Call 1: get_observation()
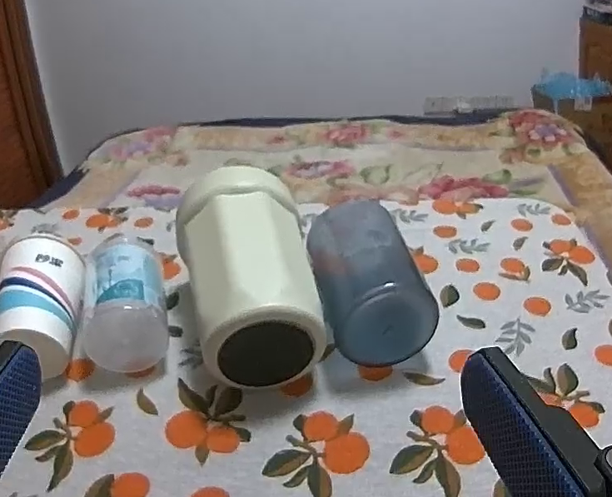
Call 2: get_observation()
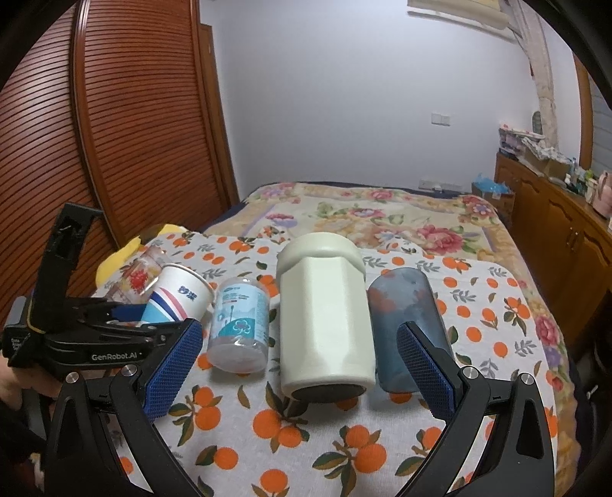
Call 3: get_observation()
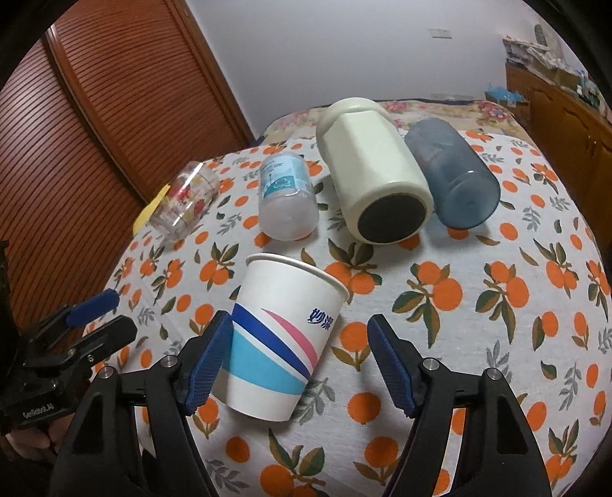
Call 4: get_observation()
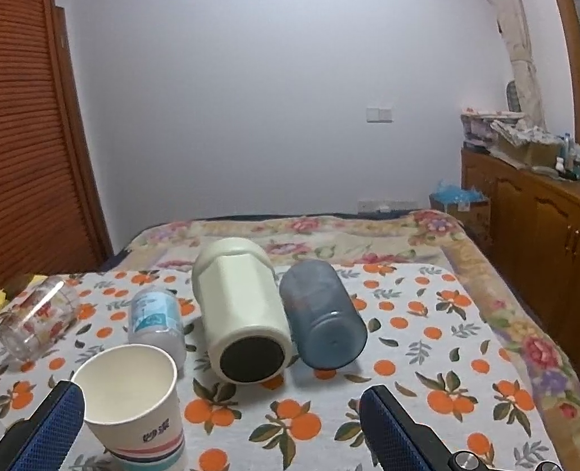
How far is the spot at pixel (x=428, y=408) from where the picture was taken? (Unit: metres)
approx. 0.24 m
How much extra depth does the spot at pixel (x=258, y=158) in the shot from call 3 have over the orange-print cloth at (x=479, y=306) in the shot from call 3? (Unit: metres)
approx. 0.24 m
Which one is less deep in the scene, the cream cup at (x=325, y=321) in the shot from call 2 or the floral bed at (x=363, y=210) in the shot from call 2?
the cream cup
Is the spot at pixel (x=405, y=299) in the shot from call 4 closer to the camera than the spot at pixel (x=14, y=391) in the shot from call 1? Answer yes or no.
no
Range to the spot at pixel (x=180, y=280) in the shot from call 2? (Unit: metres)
approx. 0.22 m
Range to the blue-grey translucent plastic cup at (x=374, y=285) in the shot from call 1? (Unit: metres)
approx. 0.28 m
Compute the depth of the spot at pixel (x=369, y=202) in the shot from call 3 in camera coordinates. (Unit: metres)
approx. 0.15 m
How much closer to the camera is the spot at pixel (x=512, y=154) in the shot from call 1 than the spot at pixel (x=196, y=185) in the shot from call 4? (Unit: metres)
1.04 m
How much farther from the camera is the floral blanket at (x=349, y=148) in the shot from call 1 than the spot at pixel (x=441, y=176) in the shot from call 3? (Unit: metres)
1.16 m
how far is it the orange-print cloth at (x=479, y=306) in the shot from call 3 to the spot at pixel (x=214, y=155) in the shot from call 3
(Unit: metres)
approx. 1.20 m
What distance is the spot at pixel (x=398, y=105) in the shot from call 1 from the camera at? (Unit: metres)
approx. 2.20 m
